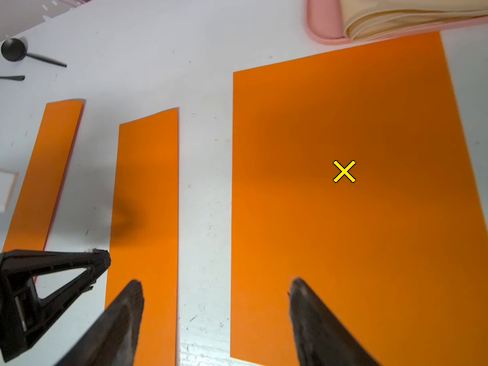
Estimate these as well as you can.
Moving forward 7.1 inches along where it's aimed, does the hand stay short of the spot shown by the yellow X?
Nope
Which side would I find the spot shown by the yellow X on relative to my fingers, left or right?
right
